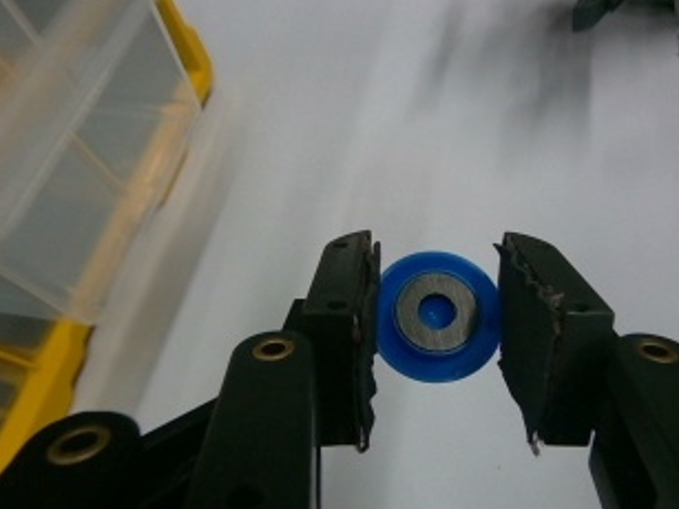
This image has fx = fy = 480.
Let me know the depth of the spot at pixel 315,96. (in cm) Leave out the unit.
39.3
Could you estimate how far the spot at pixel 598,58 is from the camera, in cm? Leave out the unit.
36.3
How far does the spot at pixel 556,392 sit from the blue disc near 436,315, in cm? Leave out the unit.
2.5
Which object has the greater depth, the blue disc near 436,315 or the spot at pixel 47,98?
spot at pixel 47,98
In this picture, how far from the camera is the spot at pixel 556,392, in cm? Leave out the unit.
7.1
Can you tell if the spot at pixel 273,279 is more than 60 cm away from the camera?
No
